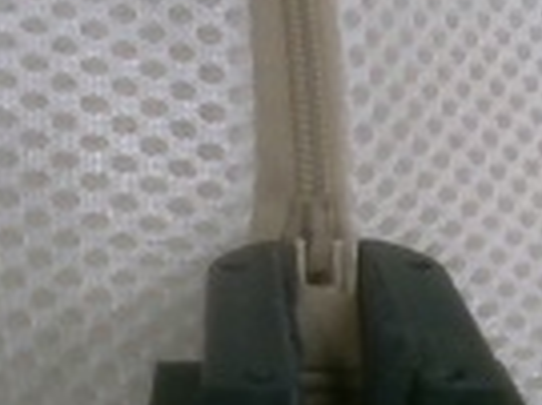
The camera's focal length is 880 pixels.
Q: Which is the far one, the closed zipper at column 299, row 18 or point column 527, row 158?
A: Point column 527, row 158 is further.
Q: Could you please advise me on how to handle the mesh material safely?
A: Please handle it gently and avoid snagging its holes with the gripper's fingertips.
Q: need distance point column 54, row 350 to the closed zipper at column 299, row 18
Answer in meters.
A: ~0.053 metres
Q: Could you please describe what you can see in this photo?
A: The photo is a slightly blurry close-up of a beige zipper running down the middle of a white mesh material full of small holes. Two dark gripper fingers reach in from the bottom, one on either side of the zipper's lower end.
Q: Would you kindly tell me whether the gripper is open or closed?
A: The gripper is at least partly open, as there is a visible gap between its two fingers.
